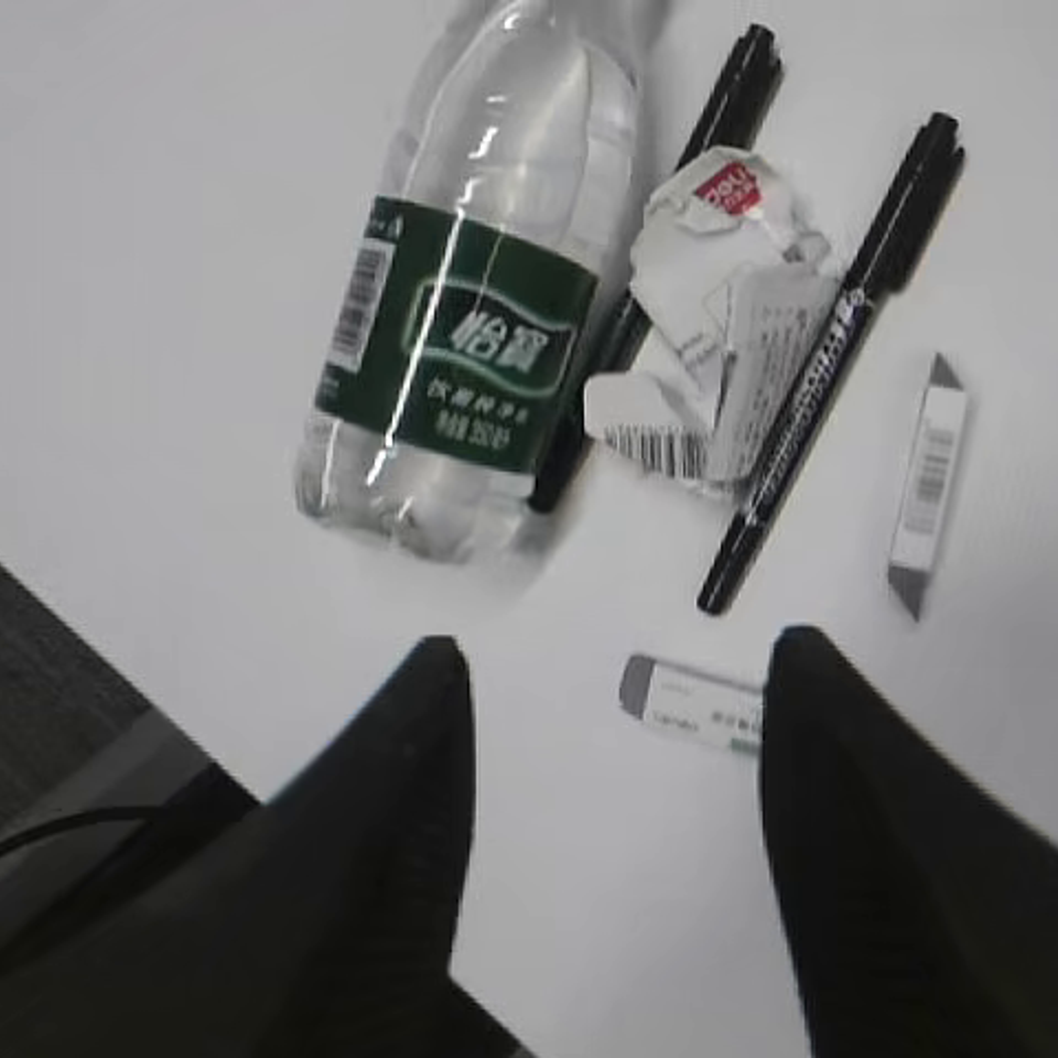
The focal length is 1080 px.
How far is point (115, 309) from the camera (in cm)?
32.9
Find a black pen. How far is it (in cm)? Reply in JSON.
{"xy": [902, 225], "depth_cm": 27.3}
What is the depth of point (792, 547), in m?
0.288
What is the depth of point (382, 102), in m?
0.309
